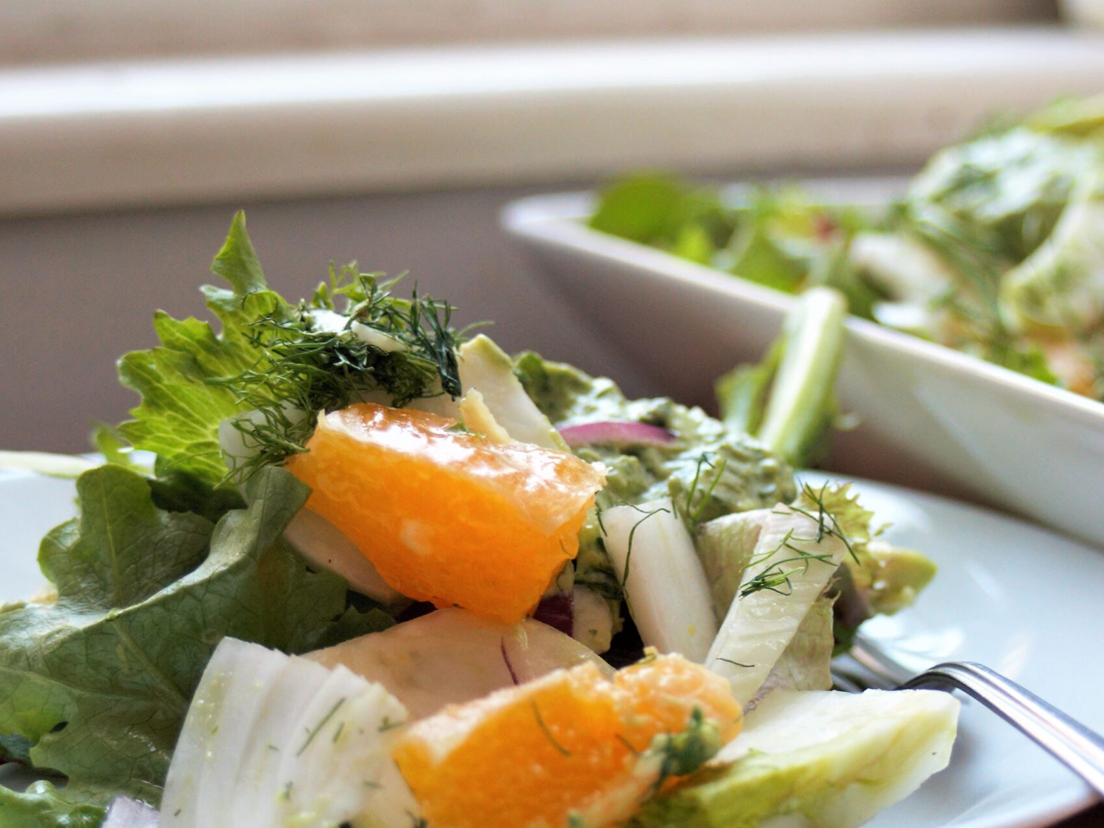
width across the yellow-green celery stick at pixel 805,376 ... 13 millimeters.
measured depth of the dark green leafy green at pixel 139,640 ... 333 millimeters.
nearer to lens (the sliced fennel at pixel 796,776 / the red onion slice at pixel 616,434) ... The sliced fennel.
